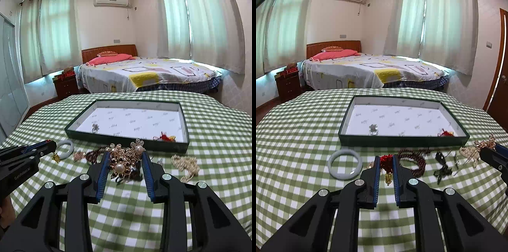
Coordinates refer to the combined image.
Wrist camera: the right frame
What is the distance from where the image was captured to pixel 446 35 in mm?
1135

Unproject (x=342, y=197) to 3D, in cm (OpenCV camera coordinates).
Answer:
(-2.5, 4.4, 6.2)

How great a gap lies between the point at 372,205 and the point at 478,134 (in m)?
0.438

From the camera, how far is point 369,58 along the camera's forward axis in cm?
140.1

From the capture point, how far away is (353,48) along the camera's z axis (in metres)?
2.345

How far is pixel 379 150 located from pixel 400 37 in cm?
213.4

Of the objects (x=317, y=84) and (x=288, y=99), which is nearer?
(x=317, y=84)

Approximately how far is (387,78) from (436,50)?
1.326 metres

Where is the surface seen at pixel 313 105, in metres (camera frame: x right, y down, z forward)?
(-0.266, -0.079, 0.403)

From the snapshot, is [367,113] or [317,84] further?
[317,84]

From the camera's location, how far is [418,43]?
1541 millimetres

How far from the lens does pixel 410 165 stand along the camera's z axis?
22.3 cm

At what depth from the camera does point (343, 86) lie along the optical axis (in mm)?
860

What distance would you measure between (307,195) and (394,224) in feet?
0.496

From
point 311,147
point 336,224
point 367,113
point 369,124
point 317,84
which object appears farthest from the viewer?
point 317,84

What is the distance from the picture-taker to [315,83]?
129.7 centimetres

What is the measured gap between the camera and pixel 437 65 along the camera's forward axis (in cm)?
152.8
